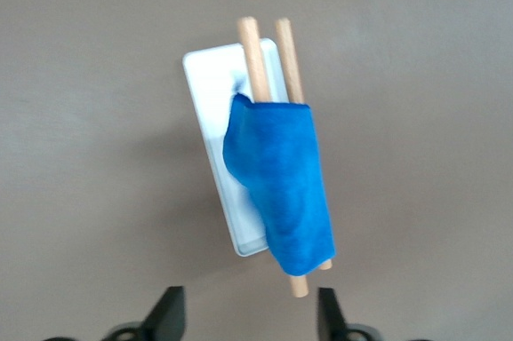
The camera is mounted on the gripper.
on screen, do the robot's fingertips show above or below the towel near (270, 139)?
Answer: Below
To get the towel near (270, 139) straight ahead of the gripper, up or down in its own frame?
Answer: Up
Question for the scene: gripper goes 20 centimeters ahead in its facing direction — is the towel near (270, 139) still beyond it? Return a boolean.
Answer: False
